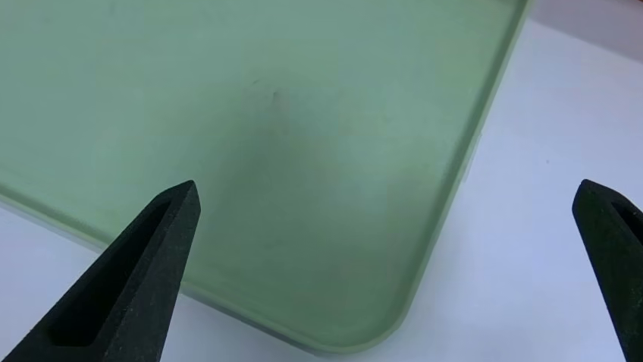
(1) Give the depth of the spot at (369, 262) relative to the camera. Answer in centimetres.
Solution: 24.4 centimetres
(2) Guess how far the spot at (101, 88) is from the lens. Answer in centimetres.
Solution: 28.0 centimetres
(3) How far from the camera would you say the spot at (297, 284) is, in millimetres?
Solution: 241 millimetres
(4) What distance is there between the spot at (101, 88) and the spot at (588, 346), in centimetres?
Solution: 28.8 centimetres
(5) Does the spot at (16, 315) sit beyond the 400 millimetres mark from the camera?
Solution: no
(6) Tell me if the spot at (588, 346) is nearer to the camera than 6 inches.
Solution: no
